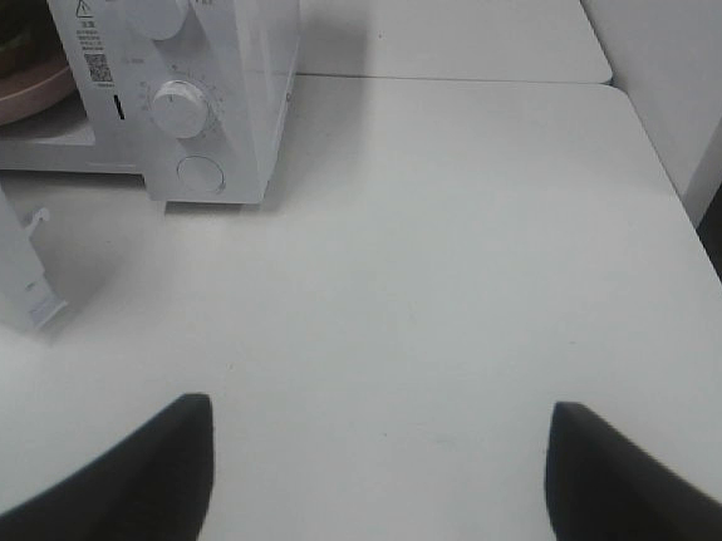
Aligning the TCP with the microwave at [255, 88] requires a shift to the left.
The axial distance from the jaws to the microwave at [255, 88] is 14.5 in.
